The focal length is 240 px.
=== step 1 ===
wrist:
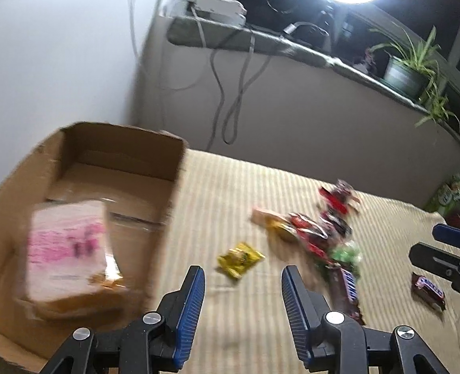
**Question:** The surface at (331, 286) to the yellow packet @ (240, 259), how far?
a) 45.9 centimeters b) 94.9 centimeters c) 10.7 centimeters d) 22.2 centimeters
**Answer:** c

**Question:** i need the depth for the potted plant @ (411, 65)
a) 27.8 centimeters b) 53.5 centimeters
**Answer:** b

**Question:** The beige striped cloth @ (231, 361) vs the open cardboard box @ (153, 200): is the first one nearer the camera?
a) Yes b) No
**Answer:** a

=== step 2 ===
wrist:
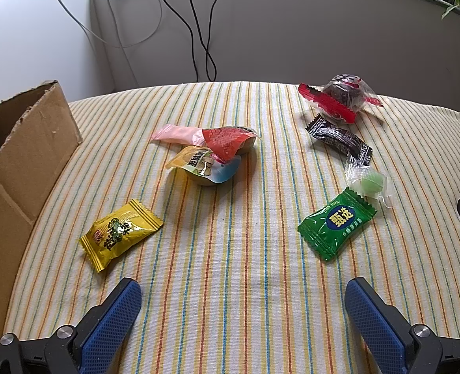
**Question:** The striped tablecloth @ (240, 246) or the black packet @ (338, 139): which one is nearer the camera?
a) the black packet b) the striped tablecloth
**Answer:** b

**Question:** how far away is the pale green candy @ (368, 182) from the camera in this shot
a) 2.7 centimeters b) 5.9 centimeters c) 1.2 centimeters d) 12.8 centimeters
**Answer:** d

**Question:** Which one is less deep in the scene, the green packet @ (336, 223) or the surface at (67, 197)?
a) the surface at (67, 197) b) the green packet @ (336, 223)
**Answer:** b

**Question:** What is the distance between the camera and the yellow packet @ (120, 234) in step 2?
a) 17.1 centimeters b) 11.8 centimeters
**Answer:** b

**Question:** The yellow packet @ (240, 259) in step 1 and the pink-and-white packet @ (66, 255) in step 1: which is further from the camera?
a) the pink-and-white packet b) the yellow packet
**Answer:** b

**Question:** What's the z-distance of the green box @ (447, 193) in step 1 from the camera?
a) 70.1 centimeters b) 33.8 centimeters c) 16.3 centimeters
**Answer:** a

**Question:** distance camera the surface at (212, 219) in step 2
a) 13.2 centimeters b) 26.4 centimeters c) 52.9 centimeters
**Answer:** a

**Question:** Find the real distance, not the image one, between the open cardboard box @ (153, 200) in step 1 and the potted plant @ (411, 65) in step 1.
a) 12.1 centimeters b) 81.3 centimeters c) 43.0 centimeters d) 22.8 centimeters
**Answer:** b

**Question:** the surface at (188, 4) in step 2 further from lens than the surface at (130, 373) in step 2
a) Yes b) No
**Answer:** a

